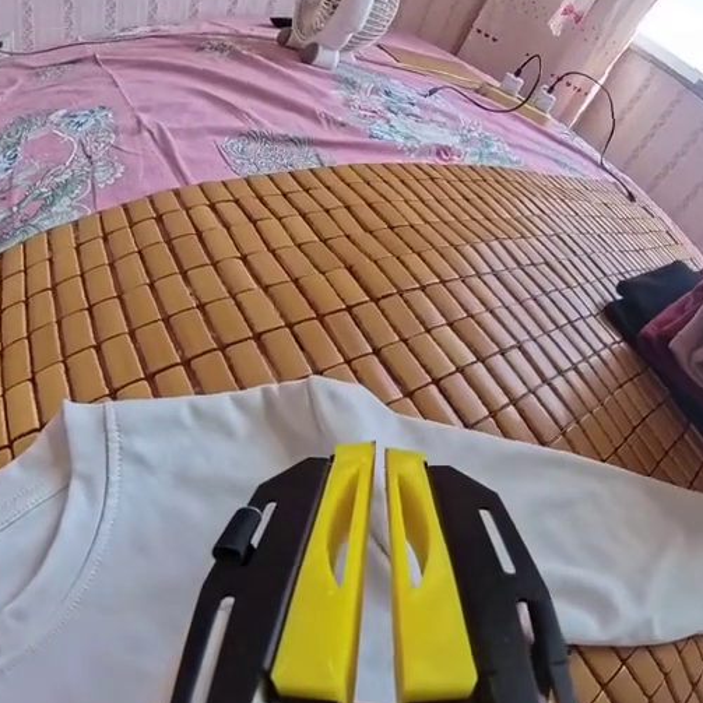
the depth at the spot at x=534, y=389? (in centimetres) 27.6
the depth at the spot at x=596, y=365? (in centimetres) 31.4
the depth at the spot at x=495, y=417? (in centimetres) 25.0
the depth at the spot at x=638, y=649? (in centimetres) 16.1
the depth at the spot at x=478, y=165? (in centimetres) 51.1
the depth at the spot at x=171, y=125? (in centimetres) 41.3
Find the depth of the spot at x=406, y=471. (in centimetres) 10.5
